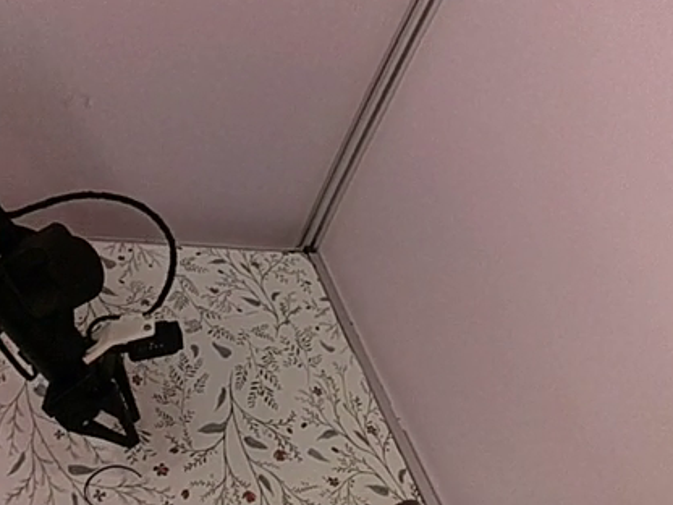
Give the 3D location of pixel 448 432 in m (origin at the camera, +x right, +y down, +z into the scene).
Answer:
(0.147, 0.235, 0.684)

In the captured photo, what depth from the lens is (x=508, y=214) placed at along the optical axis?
63.0 centimetres

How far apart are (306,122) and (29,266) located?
562 millimetres

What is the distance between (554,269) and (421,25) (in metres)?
0.446

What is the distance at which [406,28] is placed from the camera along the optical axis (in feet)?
2.630

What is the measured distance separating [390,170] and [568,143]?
13.21 inches

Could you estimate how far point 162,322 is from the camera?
49.5 cm

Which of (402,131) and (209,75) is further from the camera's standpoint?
(402,131)

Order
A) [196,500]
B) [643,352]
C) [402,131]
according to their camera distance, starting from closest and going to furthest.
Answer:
[643,352], [196,500], [402,131]

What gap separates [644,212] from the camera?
475mm

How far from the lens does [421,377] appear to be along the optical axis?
0.742m

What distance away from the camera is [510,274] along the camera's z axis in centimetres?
62.1

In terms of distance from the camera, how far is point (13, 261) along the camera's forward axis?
1.323 ft

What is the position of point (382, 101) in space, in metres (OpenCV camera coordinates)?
(0.073, -0.246, 0.871)

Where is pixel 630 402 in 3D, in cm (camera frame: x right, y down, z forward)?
(28.3, 14.1, 46.6)

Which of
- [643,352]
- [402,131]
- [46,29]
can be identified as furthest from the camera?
[402,131]

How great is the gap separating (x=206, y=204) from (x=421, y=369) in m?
0.452

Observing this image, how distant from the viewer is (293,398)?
0.720 metres

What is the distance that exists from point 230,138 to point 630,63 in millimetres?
589

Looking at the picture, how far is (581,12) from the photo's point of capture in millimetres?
548

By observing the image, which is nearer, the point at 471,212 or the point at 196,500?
the point at 196,500

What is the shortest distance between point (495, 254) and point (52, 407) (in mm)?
513

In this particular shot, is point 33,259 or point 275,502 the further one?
point 275,502
